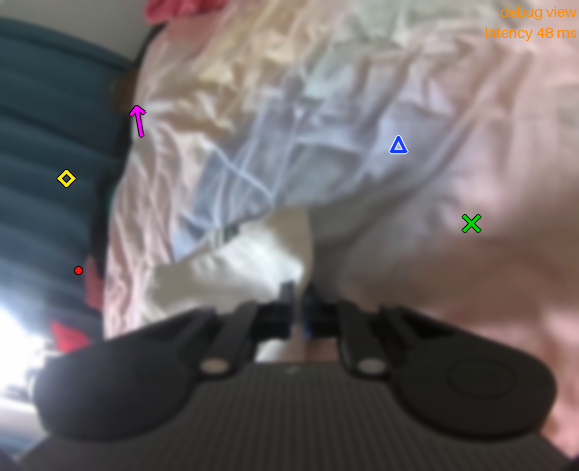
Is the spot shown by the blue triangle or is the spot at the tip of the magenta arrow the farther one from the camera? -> the spot at the tip of the magenta arrow
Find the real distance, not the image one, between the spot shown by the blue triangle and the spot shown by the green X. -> roughly 6.6 centimetres
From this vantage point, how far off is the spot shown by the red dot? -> roughly 113.2 centimetres
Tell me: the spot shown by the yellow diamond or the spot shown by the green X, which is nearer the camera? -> the spot shown by the green X
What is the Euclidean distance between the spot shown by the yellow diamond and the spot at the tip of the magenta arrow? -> roughly 105.8 centimetres
